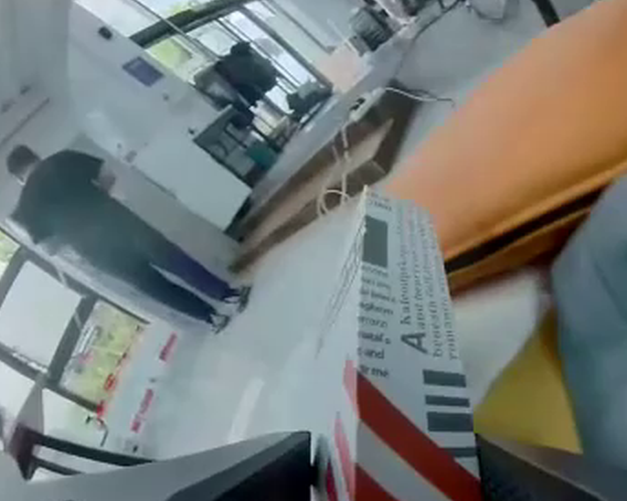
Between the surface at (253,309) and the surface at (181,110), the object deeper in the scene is the surface at (181,110).
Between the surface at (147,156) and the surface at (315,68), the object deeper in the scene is the surface at (315,68).
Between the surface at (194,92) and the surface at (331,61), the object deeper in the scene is the surface at (331,61).
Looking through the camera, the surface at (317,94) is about 338 centimeters away.
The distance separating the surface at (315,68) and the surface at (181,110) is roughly 301 centimeters.
